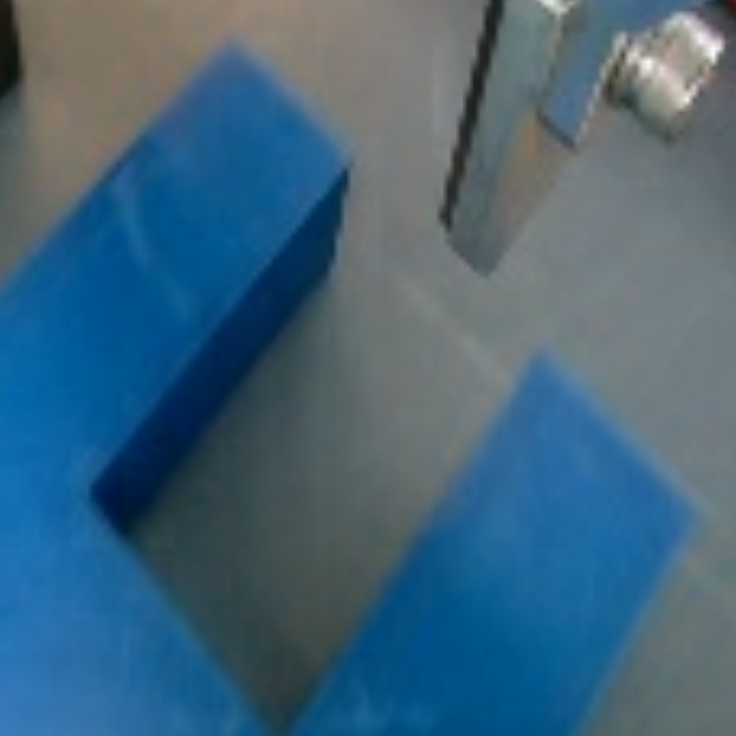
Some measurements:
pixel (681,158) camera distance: 22.7 centimeters
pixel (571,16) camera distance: 10.7 centimeters
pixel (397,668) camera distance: 15.4 centimeters
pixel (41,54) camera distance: 21.2 centimeters
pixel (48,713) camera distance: 14.3 centimeters
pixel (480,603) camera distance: 15.9 centimeters
